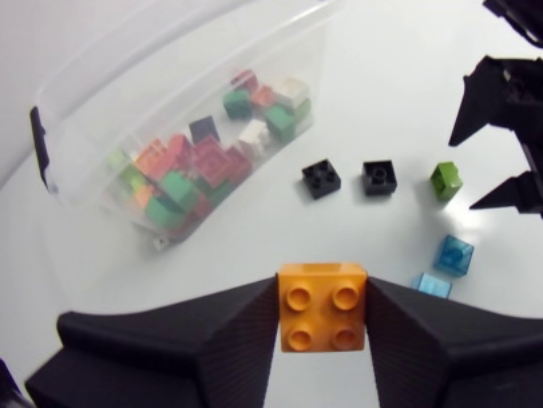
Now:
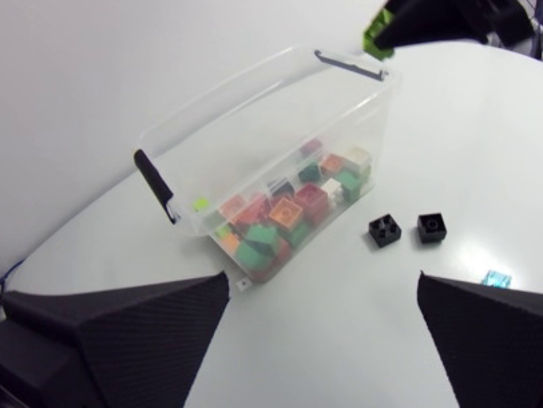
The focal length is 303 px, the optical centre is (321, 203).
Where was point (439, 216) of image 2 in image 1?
[388, 163]
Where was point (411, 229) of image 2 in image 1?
[354, 178]
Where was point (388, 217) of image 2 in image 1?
[326, 163]
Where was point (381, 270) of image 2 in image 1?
[314, 228]
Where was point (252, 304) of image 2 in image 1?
[164, 267]
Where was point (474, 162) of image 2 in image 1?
[437, 101]
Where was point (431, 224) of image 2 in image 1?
[378, 173]
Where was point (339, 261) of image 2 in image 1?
[265, 215]
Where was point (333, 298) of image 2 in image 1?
[257, 261]
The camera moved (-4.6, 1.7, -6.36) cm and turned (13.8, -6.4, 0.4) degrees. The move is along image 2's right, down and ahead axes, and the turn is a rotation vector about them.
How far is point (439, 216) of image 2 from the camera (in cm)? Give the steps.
Match in image 1: (388, 163)
Lens distortion: too large to triangulate
Depth by eye ~ 37.5 cm
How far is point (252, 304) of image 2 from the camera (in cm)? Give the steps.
Match in image 1: (164, 267)
Lens distortion: too large to triangulate
Depth by eye ~ 35.3 cm
